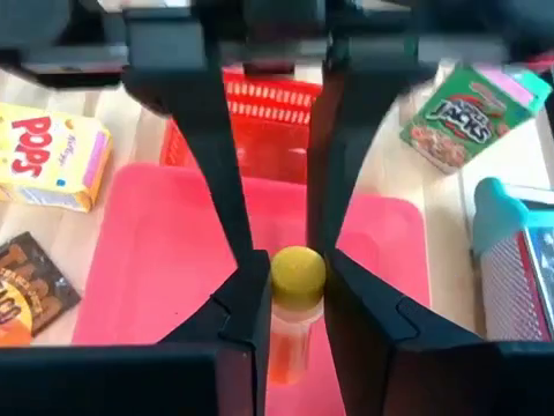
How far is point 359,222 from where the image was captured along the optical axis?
0.356m

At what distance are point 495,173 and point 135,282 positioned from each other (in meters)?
0.404

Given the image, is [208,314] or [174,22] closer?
[208,314]

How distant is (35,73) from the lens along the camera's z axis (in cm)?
12.8

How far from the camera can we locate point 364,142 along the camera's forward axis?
12.5 centimetres

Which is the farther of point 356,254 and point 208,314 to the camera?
point 356,254

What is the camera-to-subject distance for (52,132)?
0.312 m

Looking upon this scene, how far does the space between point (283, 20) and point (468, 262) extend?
1.173 ft

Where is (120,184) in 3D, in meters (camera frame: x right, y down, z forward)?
(-0.119, -0.018, 0.283)

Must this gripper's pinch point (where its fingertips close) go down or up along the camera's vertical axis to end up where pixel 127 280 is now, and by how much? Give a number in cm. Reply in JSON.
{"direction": "down", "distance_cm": 4.4}

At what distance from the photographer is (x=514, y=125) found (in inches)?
13.02

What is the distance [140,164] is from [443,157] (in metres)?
0.310

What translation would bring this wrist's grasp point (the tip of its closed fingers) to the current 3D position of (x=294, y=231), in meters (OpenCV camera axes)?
(0.009, 0.005, 0.253)

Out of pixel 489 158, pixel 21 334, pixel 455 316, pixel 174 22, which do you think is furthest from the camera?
pixel 489 158

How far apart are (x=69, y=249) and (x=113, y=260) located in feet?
0.253

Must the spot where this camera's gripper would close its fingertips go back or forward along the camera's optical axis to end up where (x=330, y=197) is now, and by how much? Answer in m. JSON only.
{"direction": "forward", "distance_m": 0.018}

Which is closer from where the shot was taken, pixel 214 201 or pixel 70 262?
pixel 214 201

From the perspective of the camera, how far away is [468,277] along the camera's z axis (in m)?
0.380

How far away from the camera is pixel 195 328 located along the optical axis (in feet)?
0.205

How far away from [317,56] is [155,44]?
2.12 inches

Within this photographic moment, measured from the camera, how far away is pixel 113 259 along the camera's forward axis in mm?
273

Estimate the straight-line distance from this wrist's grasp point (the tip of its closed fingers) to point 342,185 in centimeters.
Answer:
3.4

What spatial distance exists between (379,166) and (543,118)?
0.251 meters

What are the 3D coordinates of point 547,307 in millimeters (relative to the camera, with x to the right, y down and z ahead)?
(204, 75, 286)

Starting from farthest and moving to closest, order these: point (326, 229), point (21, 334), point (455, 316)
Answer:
1. point (455, 316)
2. point (21, 334)
3. point (326, 229)

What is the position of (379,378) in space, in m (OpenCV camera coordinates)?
(0.018, 0.030, 0.066)

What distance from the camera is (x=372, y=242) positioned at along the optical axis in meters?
0.371
